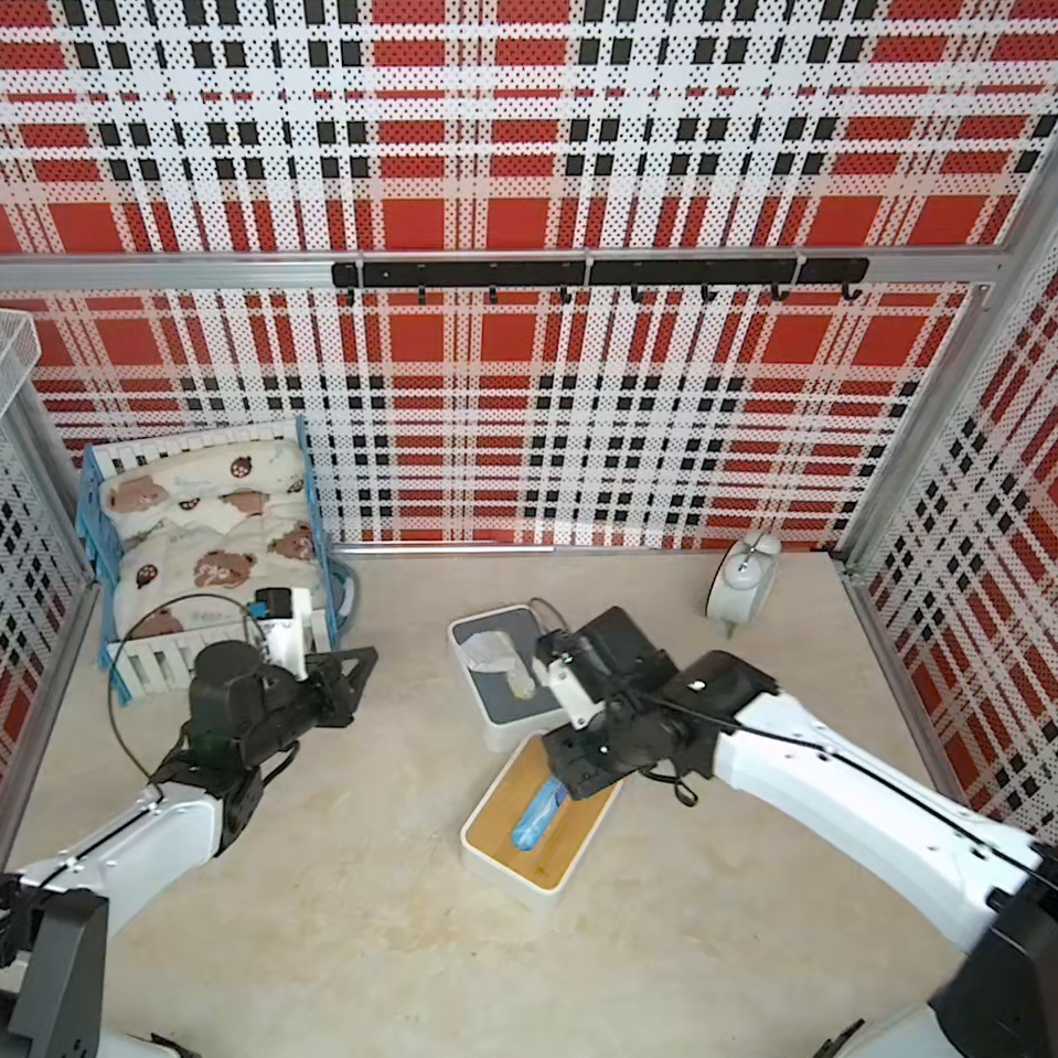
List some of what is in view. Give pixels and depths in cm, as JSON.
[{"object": "white soap dispenser bottle", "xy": [744, 579], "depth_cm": 104.7}]
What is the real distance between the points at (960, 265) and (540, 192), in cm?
48.3
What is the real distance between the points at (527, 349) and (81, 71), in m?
0.552
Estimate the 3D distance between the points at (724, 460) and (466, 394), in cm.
38.9
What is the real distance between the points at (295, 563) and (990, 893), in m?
0.861
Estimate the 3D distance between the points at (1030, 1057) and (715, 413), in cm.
85.3
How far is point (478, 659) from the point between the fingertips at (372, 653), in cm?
19.2
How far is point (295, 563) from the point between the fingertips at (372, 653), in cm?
29.7
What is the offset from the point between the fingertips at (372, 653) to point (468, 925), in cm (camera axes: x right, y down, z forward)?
10.3, 30.0, 2.9
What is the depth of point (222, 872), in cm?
91.5
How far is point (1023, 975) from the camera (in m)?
0.412
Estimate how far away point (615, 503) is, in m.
1.237
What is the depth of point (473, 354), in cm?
104.0
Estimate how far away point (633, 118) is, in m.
0.813
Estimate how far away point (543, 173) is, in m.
0.855
